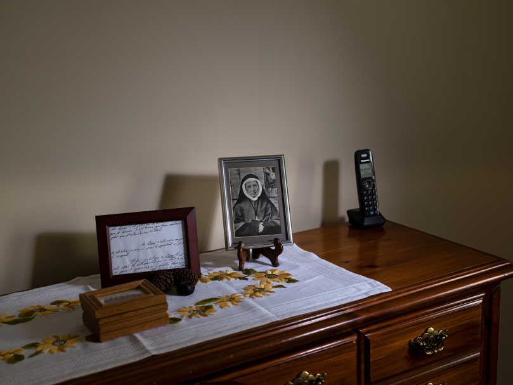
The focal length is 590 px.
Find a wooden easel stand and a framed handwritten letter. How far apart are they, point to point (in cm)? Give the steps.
Wooden easel stand: at (259, 252), depth ~ 130.6 cm
Framed handwritten letter: at (146, 244), depth ~ 119.6 cm
Difference in the image plane ~ 23.1 cm
Depth difference = 130.6 - 119.6 = 11.0 cm
Distance = sqrt(difference in the image plane**2 + depth difference**2) = sqrt(23.1**2 + 11.0**2) = 25.6 cm
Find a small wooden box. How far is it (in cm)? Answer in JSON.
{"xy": [123, 309], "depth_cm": 100.2}
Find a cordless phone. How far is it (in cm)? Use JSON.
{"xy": [366, 194], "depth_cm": 151.0}
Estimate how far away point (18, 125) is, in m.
1.211
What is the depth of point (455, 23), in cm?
166.9
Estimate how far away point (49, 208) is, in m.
1.257
